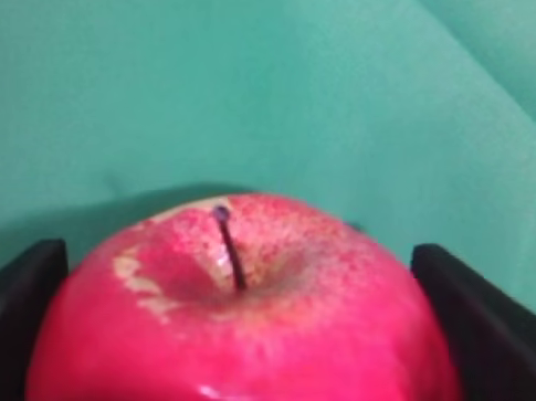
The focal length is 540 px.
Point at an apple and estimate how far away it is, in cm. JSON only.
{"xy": [250, 322], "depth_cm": 8.1}
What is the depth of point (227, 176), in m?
0.127
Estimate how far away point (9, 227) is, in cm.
12.6
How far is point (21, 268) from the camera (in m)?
0.101
